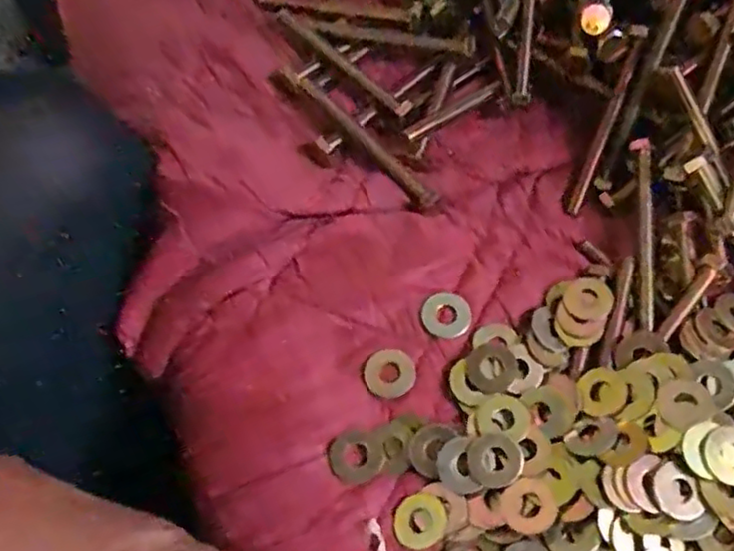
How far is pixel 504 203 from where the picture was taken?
1.181ft

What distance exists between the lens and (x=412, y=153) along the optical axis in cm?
36.6

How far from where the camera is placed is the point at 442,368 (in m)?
0.319

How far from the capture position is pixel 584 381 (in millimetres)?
303

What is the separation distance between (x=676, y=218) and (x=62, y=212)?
30.6 centimetres

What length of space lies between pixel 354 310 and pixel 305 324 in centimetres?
2.5

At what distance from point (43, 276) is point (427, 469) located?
0.216 m

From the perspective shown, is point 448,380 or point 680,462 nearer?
point 680,462

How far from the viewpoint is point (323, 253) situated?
0.342 meters

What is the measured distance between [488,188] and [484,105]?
0.188 ft

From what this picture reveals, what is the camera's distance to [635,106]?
13.86 inches

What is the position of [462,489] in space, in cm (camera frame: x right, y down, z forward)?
(4.4, 9.7, 28.9)

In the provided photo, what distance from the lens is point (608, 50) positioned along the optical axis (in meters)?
0.358

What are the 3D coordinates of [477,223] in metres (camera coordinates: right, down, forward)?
(0.061, -0.028, 0.352)

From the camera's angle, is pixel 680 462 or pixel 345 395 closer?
pixel 680 462

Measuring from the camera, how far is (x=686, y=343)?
0.298 meters

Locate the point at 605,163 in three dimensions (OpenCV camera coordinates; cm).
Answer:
(13.6, -6.4, 36.3)

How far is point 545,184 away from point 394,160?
8.6 centimetres

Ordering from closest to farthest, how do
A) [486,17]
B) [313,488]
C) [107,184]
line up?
[313,488]
[107,184]
[486,17]

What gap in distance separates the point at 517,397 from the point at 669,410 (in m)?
0.069

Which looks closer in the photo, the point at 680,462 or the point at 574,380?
the point at 680,462

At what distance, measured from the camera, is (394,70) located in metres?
0.399

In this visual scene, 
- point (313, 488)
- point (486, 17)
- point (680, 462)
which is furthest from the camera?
point (486, 17)
